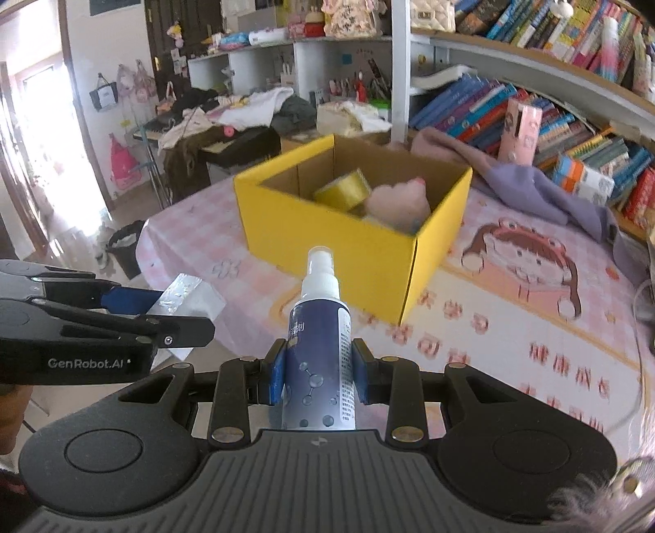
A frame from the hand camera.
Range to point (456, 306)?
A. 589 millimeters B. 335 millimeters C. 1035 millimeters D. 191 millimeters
B
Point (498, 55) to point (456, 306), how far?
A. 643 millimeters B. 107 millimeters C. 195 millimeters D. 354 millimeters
A
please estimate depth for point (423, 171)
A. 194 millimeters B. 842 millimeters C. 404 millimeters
C
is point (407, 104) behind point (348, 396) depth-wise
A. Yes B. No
A
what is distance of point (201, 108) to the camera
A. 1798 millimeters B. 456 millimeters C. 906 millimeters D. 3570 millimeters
C
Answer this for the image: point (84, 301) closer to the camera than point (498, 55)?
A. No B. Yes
B
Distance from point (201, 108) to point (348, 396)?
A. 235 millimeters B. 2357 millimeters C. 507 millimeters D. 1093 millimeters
D
